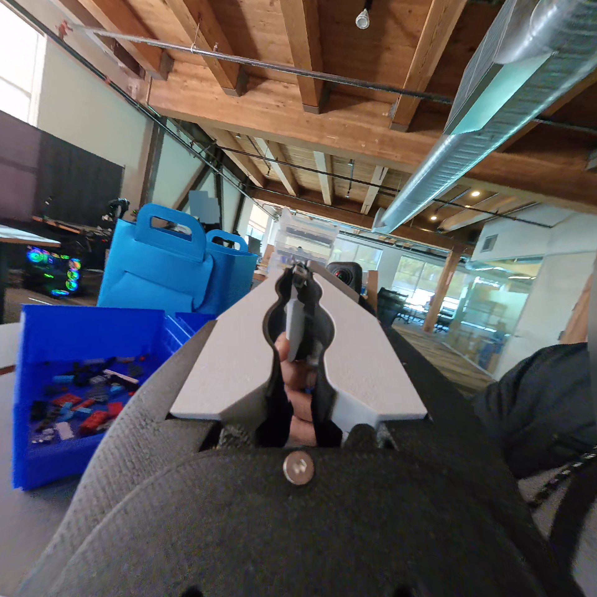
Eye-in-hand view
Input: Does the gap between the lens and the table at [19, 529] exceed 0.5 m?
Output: no
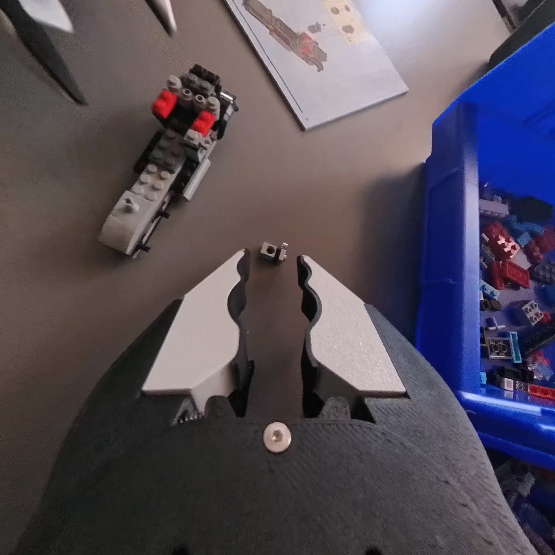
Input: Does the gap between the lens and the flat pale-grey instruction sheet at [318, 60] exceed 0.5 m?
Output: no
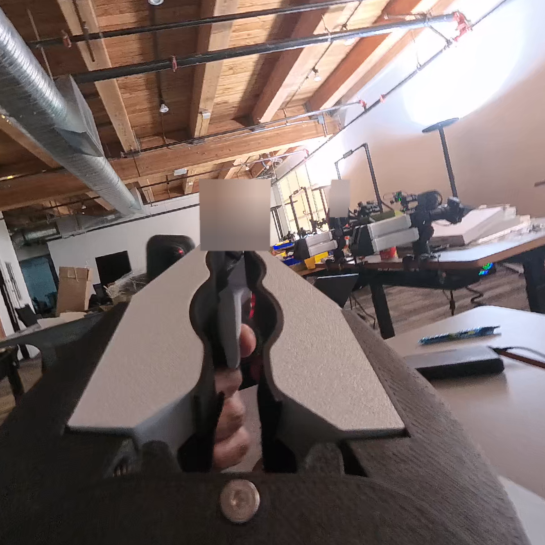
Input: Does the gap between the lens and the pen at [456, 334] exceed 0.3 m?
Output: yes
